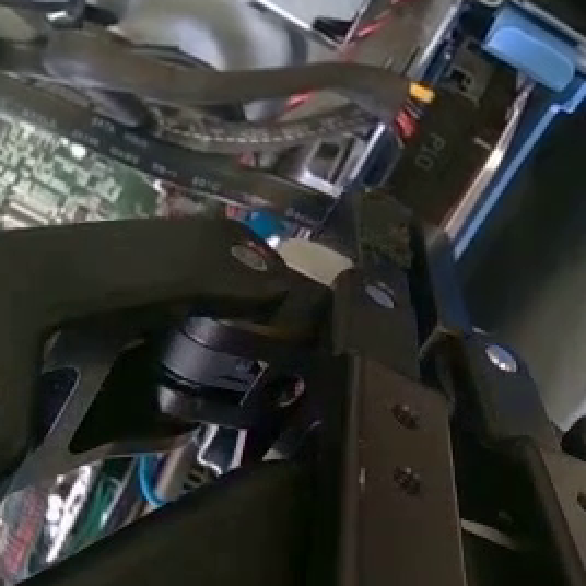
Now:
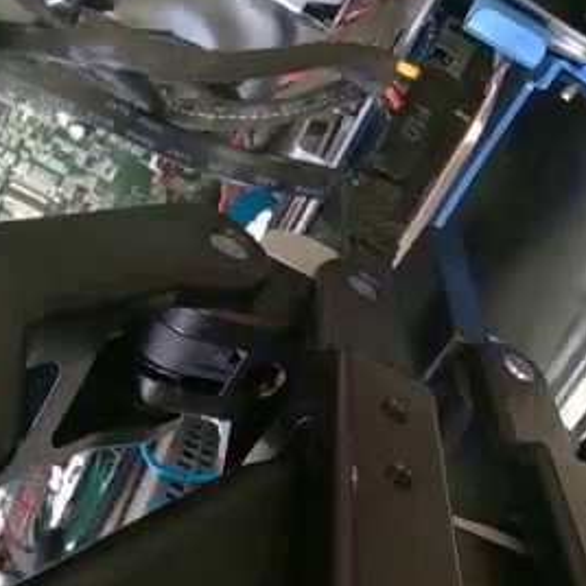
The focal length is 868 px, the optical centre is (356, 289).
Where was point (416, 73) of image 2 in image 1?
[430, 97]
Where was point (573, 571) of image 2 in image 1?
on the gripper
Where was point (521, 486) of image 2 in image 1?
on the gripper
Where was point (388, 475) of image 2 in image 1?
on the gripper
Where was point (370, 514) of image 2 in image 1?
on the gripper
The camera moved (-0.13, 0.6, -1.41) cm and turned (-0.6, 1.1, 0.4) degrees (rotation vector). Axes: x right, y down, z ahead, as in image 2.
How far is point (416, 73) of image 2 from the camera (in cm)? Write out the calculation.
Same point in image 1: (430, 97)
Lens distortion: small
Without the rotation = (430, 97) rotated by (0.6, -1.1, -0.4) degrees = (412, 87)
Shift in y = 87 - 73 = 14 px
Pixels from centre = 87 - 289 = -202 px
Depth = (focal length * move down - pixels from centre * move ahead) / shift = (868 * 0.6 - (-202) * (-1.41)) / 14 = (520.8 - 284.82) / 14 = 235.98 / 14 = 16.9 cm
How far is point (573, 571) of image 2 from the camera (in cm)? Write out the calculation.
Same point in image 1: it moves with the camera, so can't triangulate
Depth by eye: about 8.2 cm
